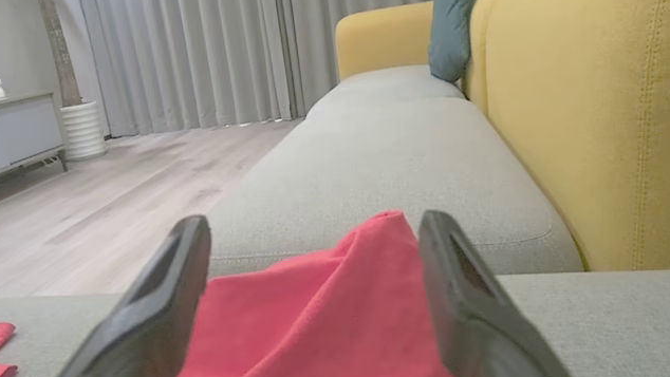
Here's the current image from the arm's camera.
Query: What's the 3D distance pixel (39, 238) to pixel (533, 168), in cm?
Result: 179 cm
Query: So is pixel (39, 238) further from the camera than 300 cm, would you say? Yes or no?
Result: No
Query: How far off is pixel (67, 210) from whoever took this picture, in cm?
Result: 226 cm
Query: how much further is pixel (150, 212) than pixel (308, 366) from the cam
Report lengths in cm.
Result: 184 cm
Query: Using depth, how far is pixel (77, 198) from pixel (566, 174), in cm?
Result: 234 cm
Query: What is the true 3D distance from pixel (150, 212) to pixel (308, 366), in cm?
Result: 198 cm
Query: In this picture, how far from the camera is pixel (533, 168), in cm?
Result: 94 cm
